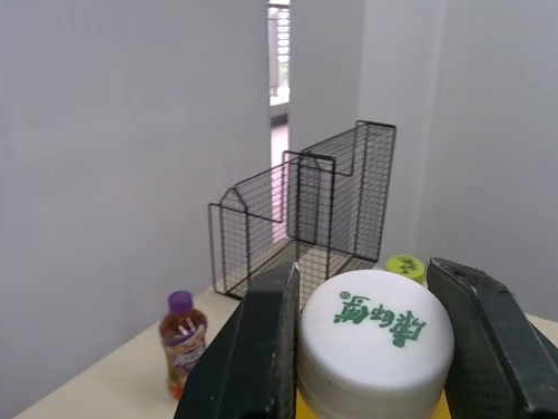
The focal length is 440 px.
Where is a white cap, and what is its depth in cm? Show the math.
Pixel: (374, 356)
Opposite edges: (299, 333), (445, 379)
Size in the image = √((445 - 299)² + (379 - 333)²) = 153 px
True size ≈ 2.8 cm
Distance = focal length · true size / size in the image = 440 · 2.8 / 153 = 8.1 cm
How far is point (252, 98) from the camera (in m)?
1.003
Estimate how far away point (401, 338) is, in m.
0.079
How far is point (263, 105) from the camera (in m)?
1.046
